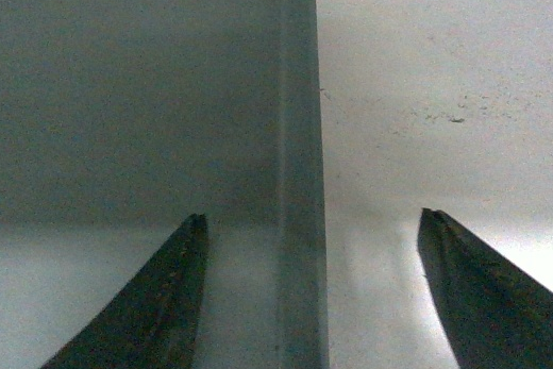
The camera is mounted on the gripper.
**Question:** How far is the tray @ (120, 59) laterally from where the fingertips are?
**Answer:** 0.057 metres to the left

**Question:** What is the forward (approach-axis) distance from the jaw tips to the tray @ (120, 59)?
**Answer:** 0.050 metres

